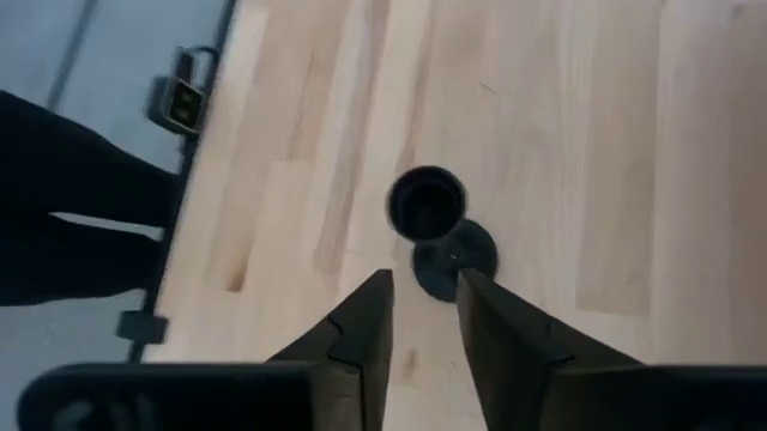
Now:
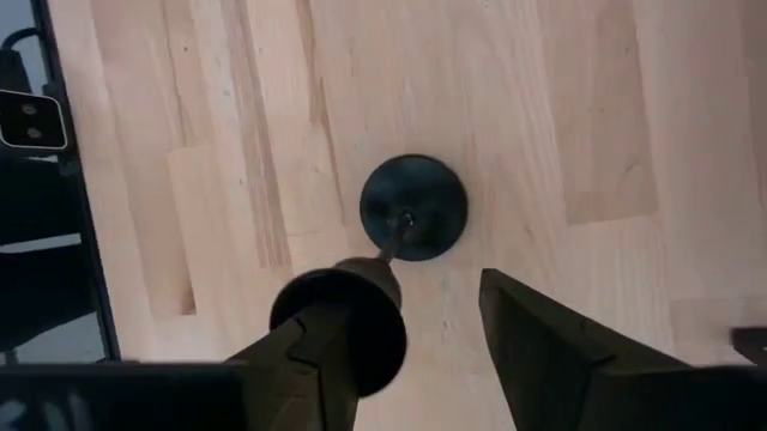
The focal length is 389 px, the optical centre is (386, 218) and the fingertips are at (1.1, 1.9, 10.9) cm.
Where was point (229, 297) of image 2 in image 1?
[276, 287]
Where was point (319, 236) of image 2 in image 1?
[371, 260]
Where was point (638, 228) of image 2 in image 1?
[633, 323]
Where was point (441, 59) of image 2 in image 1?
[509, 160]
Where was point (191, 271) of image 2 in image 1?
[250, 256]
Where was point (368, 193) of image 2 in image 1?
[423, 238]
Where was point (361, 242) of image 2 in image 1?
[402, 275]
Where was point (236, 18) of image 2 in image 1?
[365, 84]
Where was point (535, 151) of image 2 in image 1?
[561, 244]
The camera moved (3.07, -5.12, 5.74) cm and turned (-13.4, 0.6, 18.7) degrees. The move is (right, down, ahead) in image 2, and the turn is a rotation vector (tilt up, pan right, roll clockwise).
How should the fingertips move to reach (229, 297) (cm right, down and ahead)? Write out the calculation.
Same point in image 1: (276, 287)
Lens distortion: small
Without the rotation = (276, 287) rotated by (13.4, -0.6, -18.7) degrees = (287, 228)
Shift in y = 228 - 297 = -69 px
Pixels from centre = 228 - 218 = 10 px
Depth = (focal length * move down - pixels from centre * move ahead) / shift = (389 * (-5.12) - 10 * 5.74) / (-69) = (-1991.68 - 57.4) / (-69) = -2049.08 / (-69) = 29.7 cm
Right of the camera = (x - centre x) * depth / focal length = (229 - 386) * 29.7 / 389 = -12.0 cm
Down from the camera = (y - centre y) * depth / focal length = (297 - 218) * 29.7 / 389 = 6.0 cm
From the fingertips = (right, down, depth) - fingertips = (-12.0, 6.0, 29.7) - (1.1, 1.9, 10.9) = (-13.1, 4.1, 18.8) cm
Is that point where the fingertips would close? no
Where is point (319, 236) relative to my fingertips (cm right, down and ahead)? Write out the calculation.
Same point in image 1: (371, 260)
Lens distortion: small
Without the rotation = (371, 260) rotated by (13.4, -0.6, -18.7) degrees = (366, 173)
Shift in y = 173 - 236 = -63 px
Pixels from centre = 173 - 218 = -45 px
Depth = (focal length * move down - pixels from centre * move ahead) / shift = (389 * (-5.12) - (-45) * 5.74) / (-63) = (-1991.68 - (-258.3)) / (-63) = -1733.38 / (-63) = 27.5 cm
Right of the camera = (x - centre x) * depth / focal length = (319 - 386) * 27.5 / 389 = -4.7 cm
Down from the camera = (y - centre y) * depth / focal length = (236 - 218) * 27.5 / 389 = 1.3 cm
From the fingertips = (right, down, depth) - fingertips = (-4.7, 1.3, 27.5) - (1.1, 1.9, 10.9) = (-5.8, -0.6, 16.6) cm
Is that point where the fingertips would close? no
